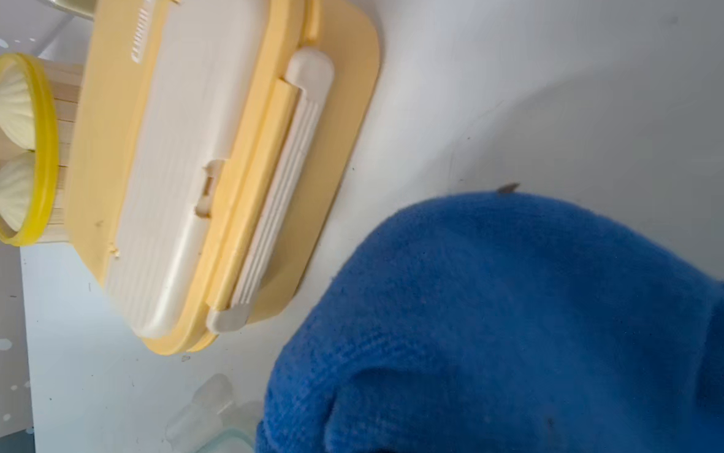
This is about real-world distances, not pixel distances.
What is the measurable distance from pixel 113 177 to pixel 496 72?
0.19 meters

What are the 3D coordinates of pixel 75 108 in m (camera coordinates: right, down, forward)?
(-0.246, -0.094, 0.353)

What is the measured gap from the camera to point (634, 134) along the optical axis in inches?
6.17

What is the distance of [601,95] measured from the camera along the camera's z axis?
16.3 centimetres

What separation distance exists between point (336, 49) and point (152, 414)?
0.34 meters

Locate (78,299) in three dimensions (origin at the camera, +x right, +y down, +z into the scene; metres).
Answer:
(-0.306, 0.074, 0.443)

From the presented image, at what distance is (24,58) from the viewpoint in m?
0.35

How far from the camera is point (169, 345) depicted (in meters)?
0.20

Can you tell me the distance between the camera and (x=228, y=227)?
175mm

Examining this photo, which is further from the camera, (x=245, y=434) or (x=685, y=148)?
(x=245, y=434)

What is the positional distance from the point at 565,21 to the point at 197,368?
1.036ft

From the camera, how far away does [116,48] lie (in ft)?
0.67

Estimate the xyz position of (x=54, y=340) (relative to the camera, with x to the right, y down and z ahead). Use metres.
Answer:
(-0.364, 0.126, 0.484)

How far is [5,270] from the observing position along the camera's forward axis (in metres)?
0.58

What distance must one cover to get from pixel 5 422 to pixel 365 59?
68.4cm

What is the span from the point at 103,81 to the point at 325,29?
12.9 centimetres

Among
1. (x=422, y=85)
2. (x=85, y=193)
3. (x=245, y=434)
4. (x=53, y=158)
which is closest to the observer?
(x=422, y=85)

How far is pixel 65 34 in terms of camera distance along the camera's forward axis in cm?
45.3

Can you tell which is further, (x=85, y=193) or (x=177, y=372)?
(x=177, y=372)

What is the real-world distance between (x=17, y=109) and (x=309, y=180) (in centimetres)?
31.9

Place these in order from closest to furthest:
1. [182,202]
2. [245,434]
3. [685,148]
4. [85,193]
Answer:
[685,148] → [182,202] → [85,193] → [245,434]

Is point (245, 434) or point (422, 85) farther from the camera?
point (245, 434)

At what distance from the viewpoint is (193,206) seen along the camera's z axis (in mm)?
171
